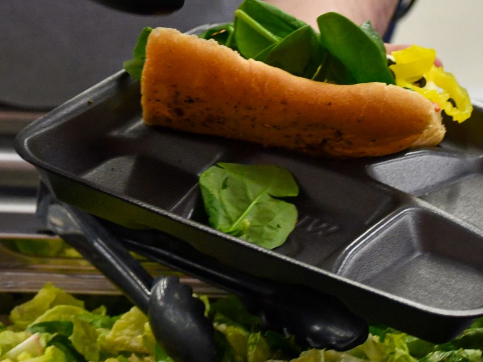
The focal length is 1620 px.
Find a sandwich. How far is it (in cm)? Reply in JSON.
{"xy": [298, 86], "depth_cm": 69.6}
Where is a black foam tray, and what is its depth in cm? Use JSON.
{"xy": [354, 207], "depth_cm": 69.0}
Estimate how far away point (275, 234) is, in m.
0.66
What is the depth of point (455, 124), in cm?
73.3
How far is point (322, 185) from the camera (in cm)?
70.3
